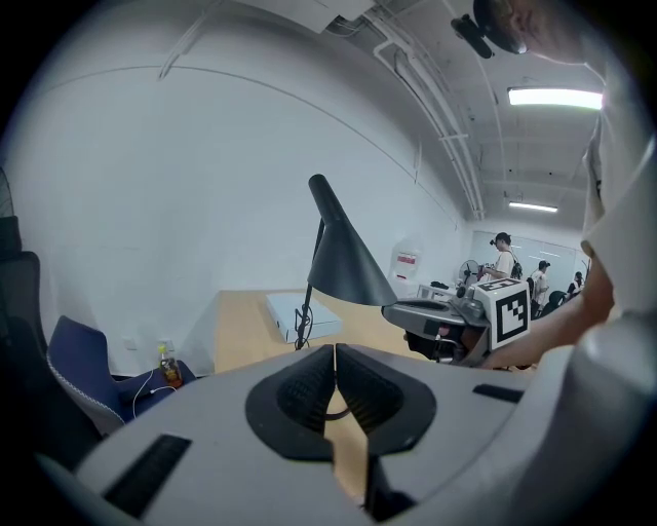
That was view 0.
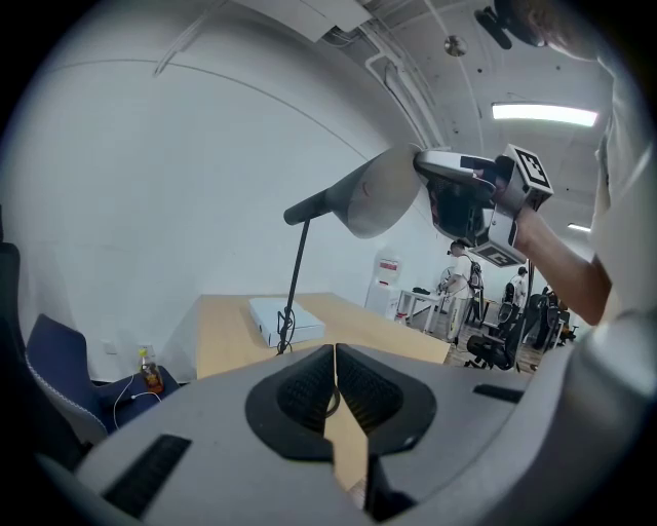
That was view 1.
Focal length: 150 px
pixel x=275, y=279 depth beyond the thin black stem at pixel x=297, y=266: 67 cm.
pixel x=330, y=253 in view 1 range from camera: 130 cm.
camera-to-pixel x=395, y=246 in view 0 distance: 165 cm.
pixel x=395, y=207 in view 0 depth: 154 cm.
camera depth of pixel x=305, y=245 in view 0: 106 cm.
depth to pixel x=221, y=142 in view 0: 63 cm.
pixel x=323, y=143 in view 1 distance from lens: 105 cm.
